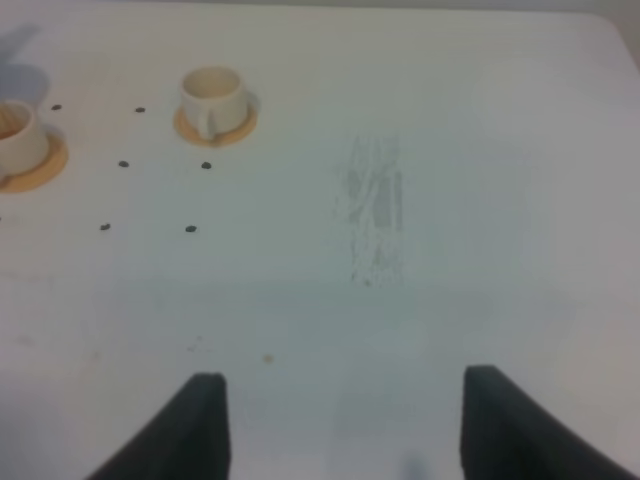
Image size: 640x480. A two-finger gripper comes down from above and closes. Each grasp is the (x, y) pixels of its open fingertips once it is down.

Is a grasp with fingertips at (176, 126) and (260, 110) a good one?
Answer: Yes

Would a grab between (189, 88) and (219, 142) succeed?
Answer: Yes

